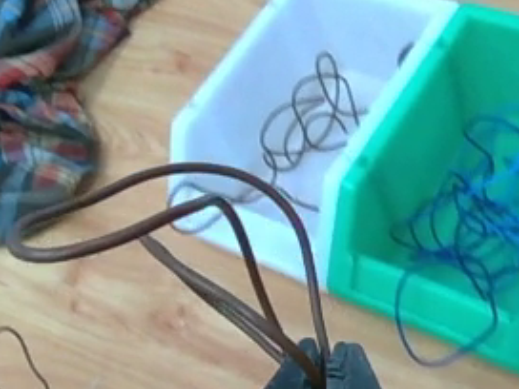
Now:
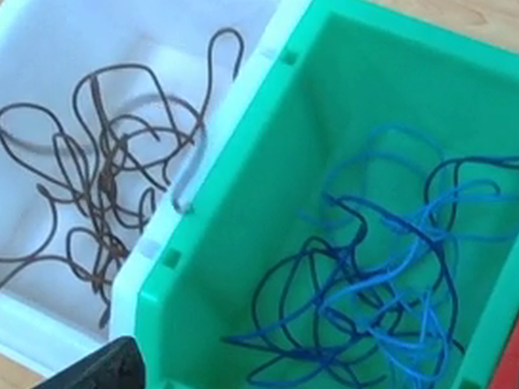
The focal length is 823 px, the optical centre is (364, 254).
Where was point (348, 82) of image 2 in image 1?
[480, 71]
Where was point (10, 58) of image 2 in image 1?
[253, 63]
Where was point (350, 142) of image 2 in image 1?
[481, 120]
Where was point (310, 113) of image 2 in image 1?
[453, 88]
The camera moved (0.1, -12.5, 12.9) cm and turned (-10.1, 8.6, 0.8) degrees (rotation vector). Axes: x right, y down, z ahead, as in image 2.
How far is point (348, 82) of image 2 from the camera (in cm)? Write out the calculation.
Match in image 1: (480, 71)
Lens distortion: small
Corrected for the turn = (480, 71) rotated by (10.1, -8.6, -0.8) degrees = (355, -88)
Disparity in y = -88 - 82 = -170 px
Pixels from centre = -88 - 254 = -342 px
Depth = (focal length · move down - pixels from centre · move ahead) / disparity = (823 · (-12.5) - (-342) · 12.9) / (-170) = (-10287.5 - (-4411.8)) / (-170) = -5875.7 / (-170) = 34.6 cm
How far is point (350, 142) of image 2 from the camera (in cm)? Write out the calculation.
Match in image 1: (481, 120)
Lens distortion: small
Corrected for the turn = (481, 120) rotated by (10.1, -8.6, -0.8) degrees = (356, -34)
Disparity in y = -34 - 142 = -176 px
Pixels from centre = -34 - 254 = -288 px
Depth = (focal length · move down - pixels from centre · move ahead) / disparity = (823 · (-12.5) - (-288) · 12.9) / (-176) = (-10287.5 - (-3715.2)) / (-176) = -6572.3 / (-176) = 37.3 cm
